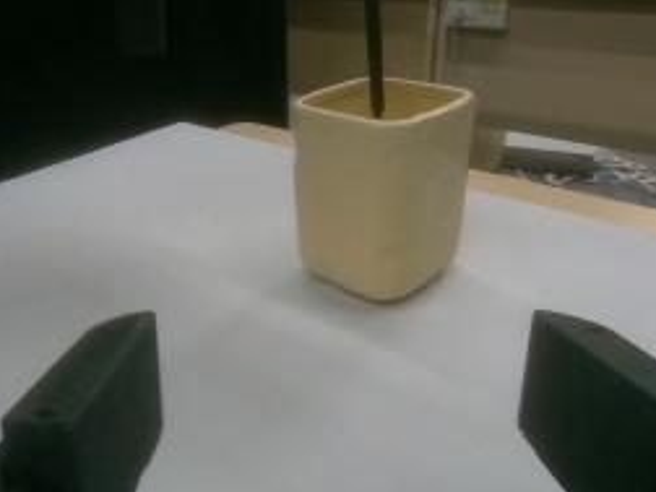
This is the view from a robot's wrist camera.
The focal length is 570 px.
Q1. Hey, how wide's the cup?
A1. 0.098 metres.

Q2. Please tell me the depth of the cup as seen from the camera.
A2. 0.287 metres.

